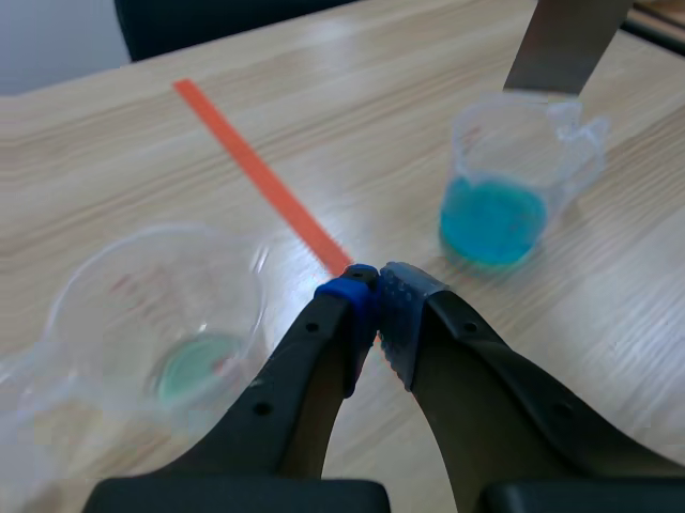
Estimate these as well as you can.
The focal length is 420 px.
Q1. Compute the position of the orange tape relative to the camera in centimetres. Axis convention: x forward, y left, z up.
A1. (31.5, 1.4, 1.1)

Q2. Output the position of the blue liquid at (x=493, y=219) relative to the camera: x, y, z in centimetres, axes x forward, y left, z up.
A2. (27.8, -9.8, 3.0)

